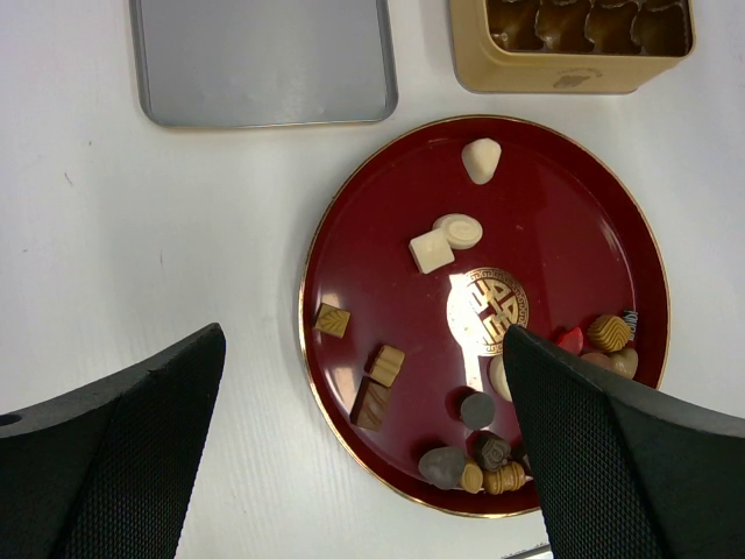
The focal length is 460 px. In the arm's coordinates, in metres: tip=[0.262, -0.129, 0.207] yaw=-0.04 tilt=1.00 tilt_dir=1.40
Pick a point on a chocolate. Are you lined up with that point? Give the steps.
Chocolate: pixel (492, 451)
Spot straight below the gripper: (315, 333)
Gap right in the image ≈ 0.133 m
Gap up in the image ≈ -0.088 m
Image right, in the arm's axes = (cos(yaw), sin(yaw)) = (cos(-0.04), sin(-0.04)) = (0.999, -0.040)
Image up, in the arm's axes = (-sin(yaw), cos(yaw)) = (0.040, 0.999)
Move = gap right × image right + gap up × image up = 0.133 × (0.999, -0.040) + (-0.088) × (0.040, 0.999) = (0.129, -0.093) m
Goal = tip + move = (0.262, -0.129) + (0.129, -0.093) = (0.391, -0.222) m
Length of the move = √(0.129² + (-0.093)²) = 0.159 m
Lined up (within 0.02 m)? 0.159 ≥ 0.02, so no
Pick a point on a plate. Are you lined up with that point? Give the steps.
Plate: pixel (565, 255)
Spot straight below the gripper: (315, 333)
Gap right in the image ≈ 0.207 m
Gap up in the image ≈ 0.064 m
Image right, in the arm's axes = (cos(yaw), sin(yaw)) = (cos(-0.04), sin(-0.04)) = (0.999, -0.040)
Image up, in the arm's axes = (-sin(yaw), cos(yaw)) = (0.040, 0.999)
Move = gap right × image right + gap up × image up = 0.207 × (0.999, -0.040) + 0.064 × (0.040, 0.999) = (0.209, 0.056) m
Goal = tip + move = (0.262, -0.129) + (0.209, 0.056) = (0.471, -0.073) m
Length of the move = √(0.209² + 0.056²) = 0.216 m
Lined up (within 0.02 m)? 0.216 ≥ 0.02, so no
